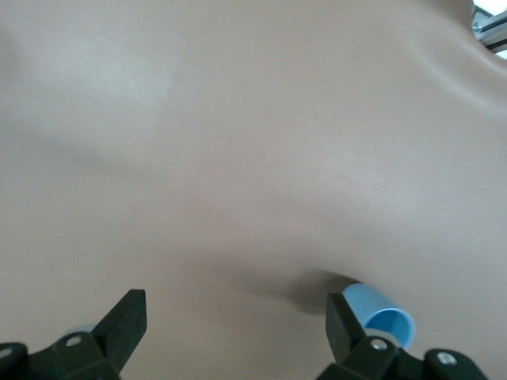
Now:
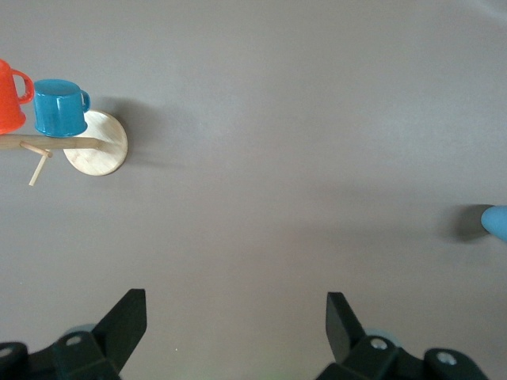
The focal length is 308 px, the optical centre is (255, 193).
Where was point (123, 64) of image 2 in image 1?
out of view
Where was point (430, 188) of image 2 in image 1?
[297, 240]
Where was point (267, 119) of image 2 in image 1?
[116, 85]
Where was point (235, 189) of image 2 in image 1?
[47, 164]
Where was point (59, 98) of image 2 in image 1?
out of view
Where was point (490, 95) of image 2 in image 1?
[394, 154]
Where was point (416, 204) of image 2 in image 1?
[275, 255]
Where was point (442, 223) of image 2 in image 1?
[299, 286]
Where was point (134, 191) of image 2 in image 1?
out of view
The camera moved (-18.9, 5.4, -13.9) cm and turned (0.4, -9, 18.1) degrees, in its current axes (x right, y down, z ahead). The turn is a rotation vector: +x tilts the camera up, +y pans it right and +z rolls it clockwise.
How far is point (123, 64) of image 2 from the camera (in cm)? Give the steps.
Match in image 1: out of view, so can't triangulate
Depth ≈ 59.6 cm
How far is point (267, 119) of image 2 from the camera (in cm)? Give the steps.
Match in image 1: (116, 85)
Lens distortion: small
Corrected for the turn = (116, 85) rotated by (-0.4, 9, -18.1) degrees = (146, 132)
Parallax in x = 146 − 267 = -121 px
Pixels from centre = 146 − 255 = -109 px
Depth = (focal length × move right − pixels from centre × move ahead) ÷ parallax = (308 × (-18.9) − (-109) × (-13.9)) ÷ (-121) = (-5821.2 − 1515.1) ÷ (-121) = -7336.3 ÷ (-121) = 60.6 cm
